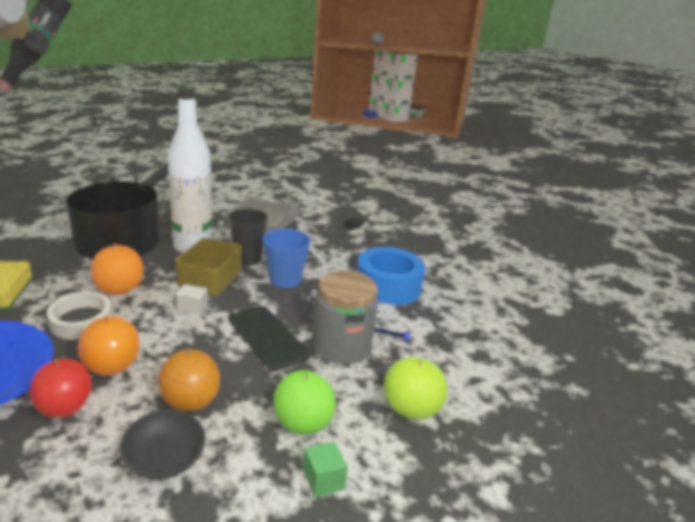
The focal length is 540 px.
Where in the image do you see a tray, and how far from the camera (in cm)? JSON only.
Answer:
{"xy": [209, 258], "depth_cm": 96.4}

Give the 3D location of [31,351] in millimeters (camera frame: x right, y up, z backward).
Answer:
(-433, -125, -686)

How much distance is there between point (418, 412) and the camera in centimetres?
65.6

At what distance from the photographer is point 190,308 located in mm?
817

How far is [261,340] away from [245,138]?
1054mm

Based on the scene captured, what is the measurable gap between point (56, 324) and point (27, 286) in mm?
167

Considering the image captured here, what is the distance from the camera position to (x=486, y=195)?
4.554 ft

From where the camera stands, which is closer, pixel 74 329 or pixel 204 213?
pixel 74 329

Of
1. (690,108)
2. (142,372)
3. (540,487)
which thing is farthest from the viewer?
(690,108)

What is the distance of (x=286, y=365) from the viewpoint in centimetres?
73.5

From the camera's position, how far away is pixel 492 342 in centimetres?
84.8

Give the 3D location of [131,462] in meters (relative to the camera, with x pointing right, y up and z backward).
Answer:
(-0.232, -0.216, -0.558)

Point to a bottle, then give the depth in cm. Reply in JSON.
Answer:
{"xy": [47, 22], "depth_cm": 100.1}

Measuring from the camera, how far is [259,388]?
69.8cm

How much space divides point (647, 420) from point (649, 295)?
345 mm

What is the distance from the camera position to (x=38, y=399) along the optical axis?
57.6 cm

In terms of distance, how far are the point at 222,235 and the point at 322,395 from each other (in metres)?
0.545

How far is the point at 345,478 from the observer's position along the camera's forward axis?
22.63 inches

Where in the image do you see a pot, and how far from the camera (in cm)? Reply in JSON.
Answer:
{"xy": [117, 226], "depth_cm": 90.5}

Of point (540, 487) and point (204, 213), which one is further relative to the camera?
point (204, 213)
